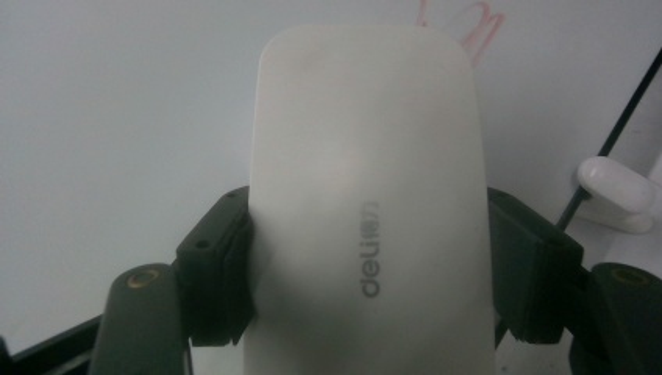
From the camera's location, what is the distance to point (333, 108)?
0.285ft

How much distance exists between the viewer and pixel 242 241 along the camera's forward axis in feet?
0.253

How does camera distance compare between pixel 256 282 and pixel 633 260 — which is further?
pixel 633 260

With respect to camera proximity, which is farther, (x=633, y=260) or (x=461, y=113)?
(x=633, y=260)

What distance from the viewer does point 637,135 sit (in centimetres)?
14.2

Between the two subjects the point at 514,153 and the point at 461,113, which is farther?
the point at 514,153

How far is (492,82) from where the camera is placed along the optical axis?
0.124 metres

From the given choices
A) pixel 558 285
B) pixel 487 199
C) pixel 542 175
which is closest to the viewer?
pixel 558 285

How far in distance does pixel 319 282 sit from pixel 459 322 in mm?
33

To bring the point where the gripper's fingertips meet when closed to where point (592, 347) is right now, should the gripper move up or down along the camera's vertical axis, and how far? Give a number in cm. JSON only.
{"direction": "down", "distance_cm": 2.0}

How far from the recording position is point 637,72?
4.94 inches

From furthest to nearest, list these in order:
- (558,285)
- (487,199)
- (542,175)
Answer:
(542,175)
(487,199)
(558,285)

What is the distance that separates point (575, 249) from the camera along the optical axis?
6.2cm

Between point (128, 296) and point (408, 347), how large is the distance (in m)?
0.057

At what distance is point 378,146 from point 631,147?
127mm

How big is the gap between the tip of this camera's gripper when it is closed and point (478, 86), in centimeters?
6.3

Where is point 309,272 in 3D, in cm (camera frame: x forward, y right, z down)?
(7.8, -0.5, 1.9)

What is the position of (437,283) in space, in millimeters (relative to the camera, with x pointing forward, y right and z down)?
(76, 24, 22)

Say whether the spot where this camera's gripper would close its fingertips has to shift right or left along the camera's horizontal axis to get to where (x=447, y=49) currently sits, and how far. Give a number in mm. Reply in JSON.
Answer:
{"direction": "right", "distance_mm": 22}

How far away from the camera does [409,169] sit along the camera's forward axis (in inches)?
3.28

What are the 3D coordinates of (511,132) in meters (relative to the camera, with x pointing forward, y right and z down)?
(0.120, 0.064, -0.020)

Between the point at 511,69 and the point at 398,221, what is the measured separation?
8.5cm

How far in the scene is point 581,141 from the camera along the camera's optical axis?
4.73 inches

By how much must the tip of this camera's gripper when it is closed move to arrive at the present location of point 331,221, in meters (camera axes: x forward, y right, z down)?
(-0.034, -0.009, 0.000)

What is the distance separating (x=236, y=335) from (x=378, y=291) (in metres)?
0.033

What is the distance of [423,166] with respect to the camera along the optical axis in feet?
0.275

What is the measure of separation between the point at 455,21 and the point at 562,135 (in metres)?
0.058
